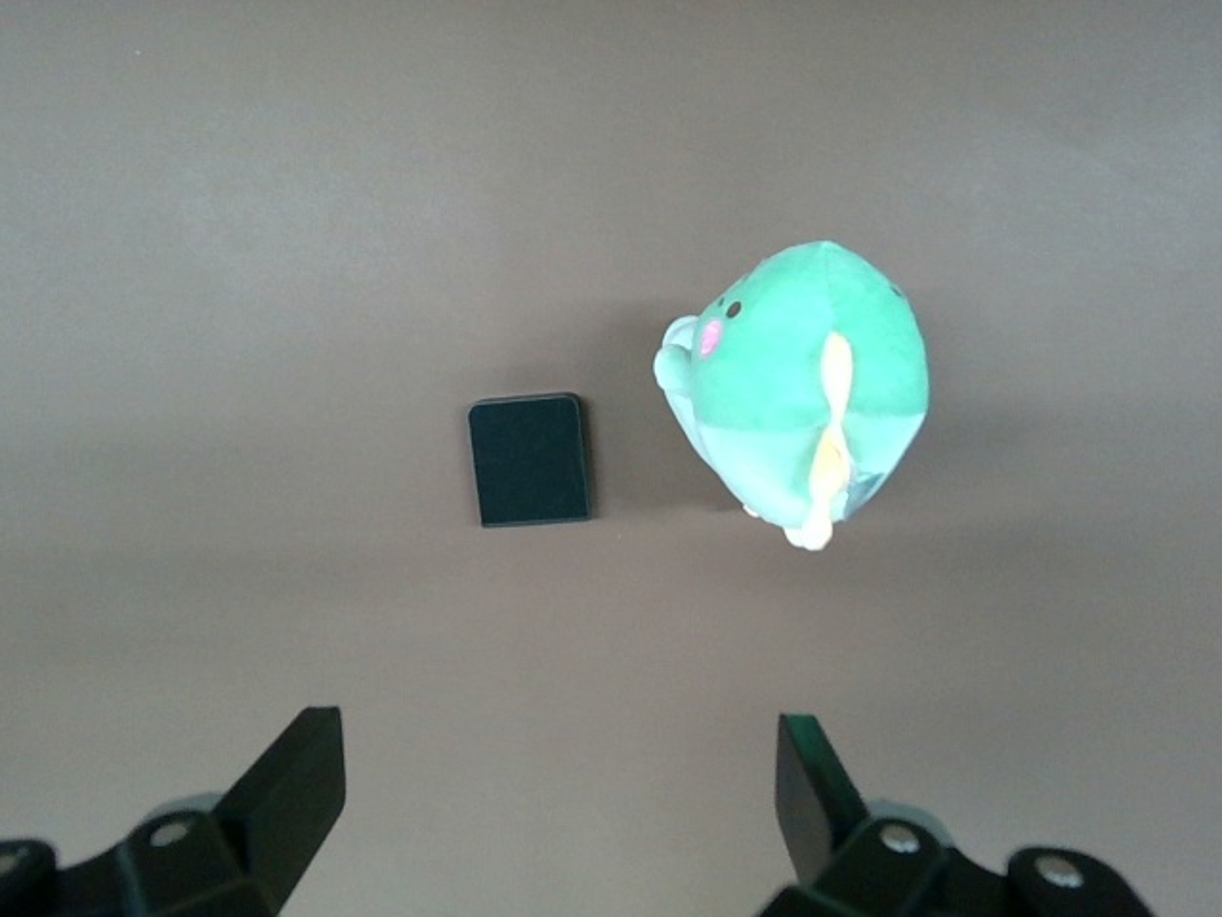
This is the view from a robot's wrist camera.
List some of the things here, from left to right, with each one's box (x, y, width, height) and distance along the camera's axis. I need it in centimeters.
- black rectangular eraser: [468, 394, 124, 133], 47.6 cm
- turquoise plush toy: [655, 241, 273, 309], 29.4 cm

